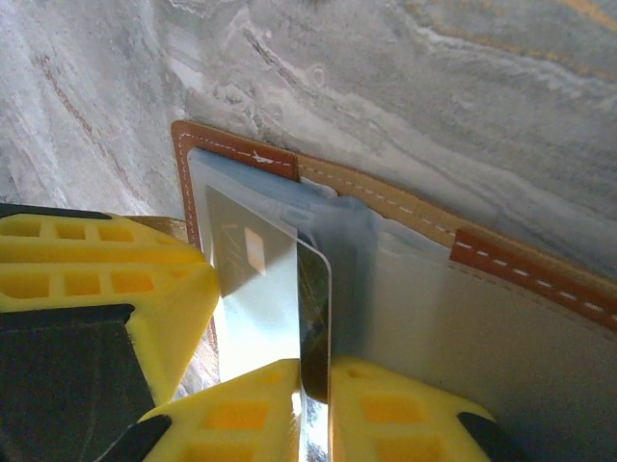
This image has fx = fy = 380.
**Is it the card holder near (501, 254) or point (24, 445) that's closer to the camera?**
The card holder near (501, 254).

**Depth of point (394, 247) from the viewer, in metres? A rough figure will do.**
0.08 m.

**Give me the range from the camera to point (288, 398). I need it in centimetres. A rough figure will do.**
7 cm.

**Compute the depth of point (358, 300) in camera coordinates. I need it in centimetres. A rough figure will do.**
8 cm.

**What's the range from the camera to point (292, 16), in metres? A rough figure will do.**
0.08 m.

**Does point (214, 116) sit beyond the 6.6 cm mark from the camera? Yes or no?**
Yes.

